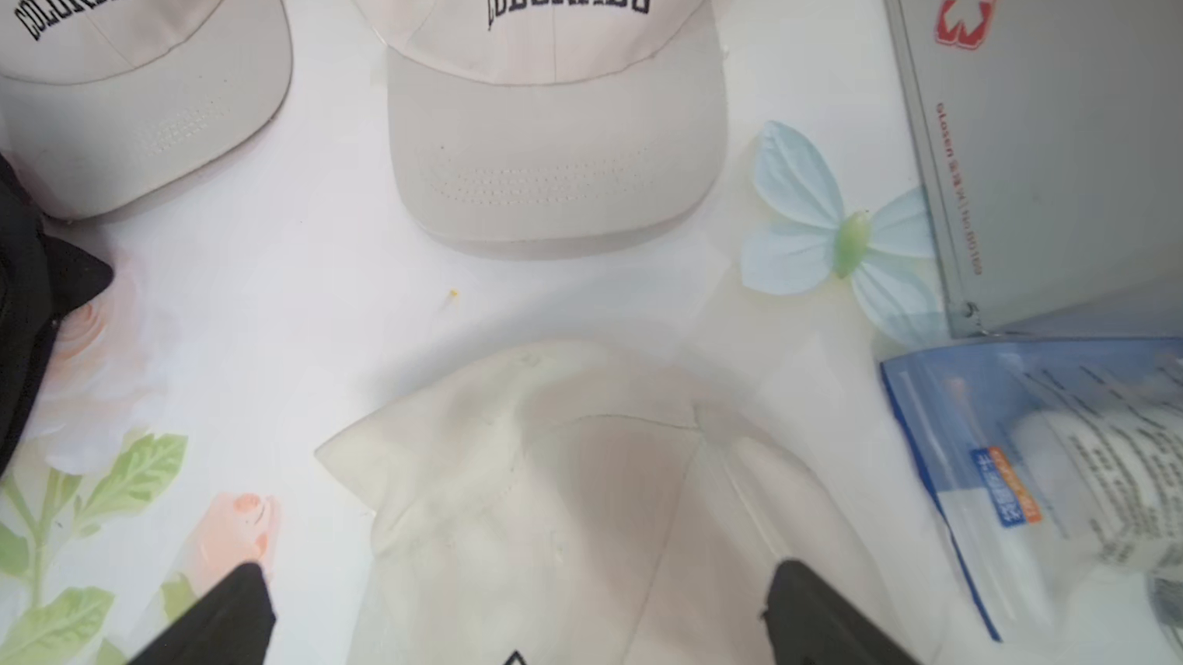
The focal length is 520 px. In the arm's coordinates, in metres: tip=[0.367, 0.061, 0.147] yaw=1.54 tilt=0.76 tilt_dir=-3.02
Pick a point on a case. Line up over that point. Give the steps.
Case: at (1084, 92)
Where the gripper would land: (554, 523)
Error right in the picture ≈ 0.169 m
Error up in the picture ≈ 0.124 m
Picture right, in the arm's axes = (cos(yaw), sin(yaw)) = (cos(1.54), sin(1.54)) = (0.031, 1.000)
Picture up, in the arm's axes = (-sin(yaw), cos(yaw)) = (-1.000, 0.031)
Move = error right · picture right + error up · picture up = 0.169 · (0.031, 1.000) + 0.124 · (-1.000, 0.031) = (-0.119, 0.173) m
Goal = tip + move = (0.367, 0.061) + (-0.119, 0.173) = (0.248, 0.234) m
Length of the move = √((-0.119)² + 0.173²) = 0.210 m
Lined up before the move (within 0.02 m)? 0.210 ≥ 0.02, so no
